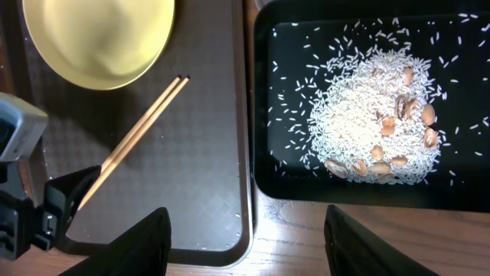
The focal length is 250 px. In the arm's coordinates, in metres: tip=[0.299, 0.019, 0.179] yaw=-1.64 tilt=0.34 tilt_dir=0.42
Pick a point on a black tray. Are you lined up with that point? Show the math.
Black tray: at (283, 169)
Going straight down, the gripper lands at: (271, 146)
Error right in the picture ≈ 0.015 m
Error up in the picture ≈ -0.025 m
Picture right, in the arm's axes = (cos(yaw), sin(yaw)) = (cos(-1.64), sin(-1.64)) = (-0.069, -0.998)
Picture up, in the arm's axes = (-sin(yaw), cos(yaw)) = (0.998, -0.069)
Move = error right × picture right + error up × picture up = 0.015 × (-0.069, -0.998) + (-0.025) × (0.998, -0.069) = (-0.026, -0.013) m
Goal = tip + move = (0.299, 0.019) + (-0.026, -0.013) = (0.273, 0.006) m
Distance to move = √((-0.026)² + (-0.013)²) = 0.029 m
Lined up (within 0.02 m)? 0.029 ≥ 0.02, so no
